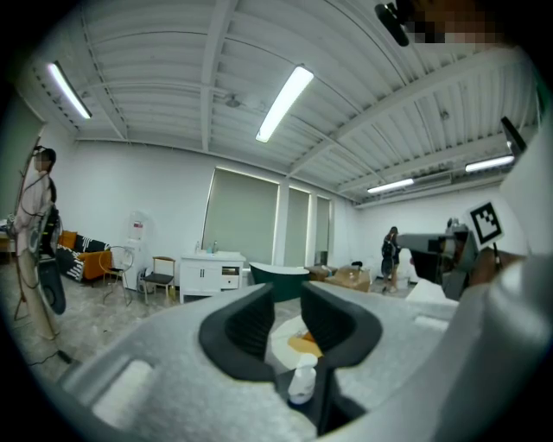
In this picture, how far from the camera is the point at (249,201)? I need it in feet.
About 9 ft.
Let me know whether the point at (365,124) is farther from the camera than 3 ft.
yep
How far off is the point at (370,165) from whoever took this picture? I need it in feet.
Estimated at 8 ft.
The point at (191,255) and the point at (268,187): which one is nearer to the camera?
The point at (191,255) is in front.
